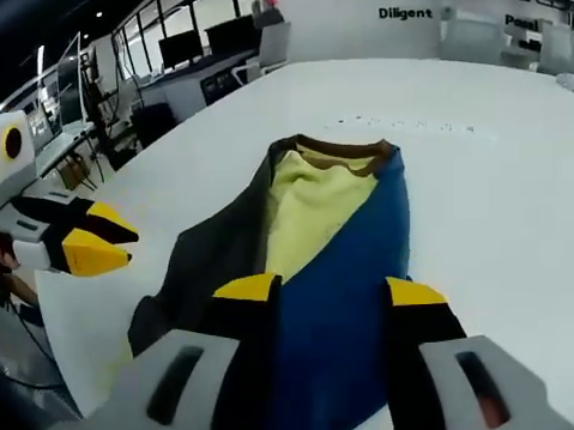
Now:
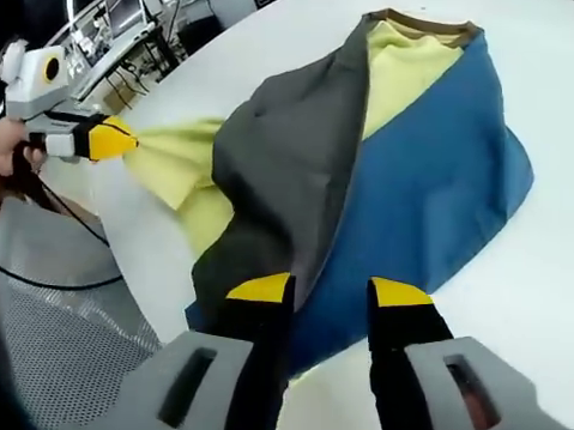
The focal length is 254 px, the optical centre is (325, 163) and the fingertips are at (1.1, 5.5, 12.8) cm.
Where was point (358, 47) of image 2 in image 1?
[254, 197]
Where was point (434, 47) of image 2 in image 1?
[344, 178]
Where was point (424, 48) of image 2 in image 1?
[334, 181]
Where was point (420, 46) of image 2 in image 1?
[329, 178]
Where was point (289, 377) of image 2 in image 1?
out of view
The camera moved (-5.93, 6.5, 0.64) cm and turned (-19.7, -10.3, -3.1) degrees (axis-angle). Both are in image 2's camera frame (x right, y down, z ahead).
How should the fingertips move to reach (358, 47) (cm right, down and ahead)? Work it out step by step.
In image 1: (254, 197)
Lens distortion: too large to triangulate
Depth ~ 28.0 cm
Right of the camera ~ 4.1 cm
Down from the camera ~ -14.0 cm
From the fingertips = (right, down, depth) - fingertips = (4.1, -14.0, 28.0) - (1.1, 5.5, 12.8) = (3.0, -19.5, 15.2) cm
Between the fingers? no
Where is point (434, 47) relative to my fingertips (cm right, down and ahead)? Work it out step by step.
In image 1: (344, 178)
Lens distortion: too large to triangulate
Depth ~ 26.2 cm
Right of the camera ~ 13.2 cm
Down from the camera ~ -14.0 cm
From the fingertips = (right, down, depth) - fingertips = (13.2, -14.0, 26.2) - (1.1, 5.5, 12.8) = (12.1, -19.5, 13.4) cm
Between the fingers? no
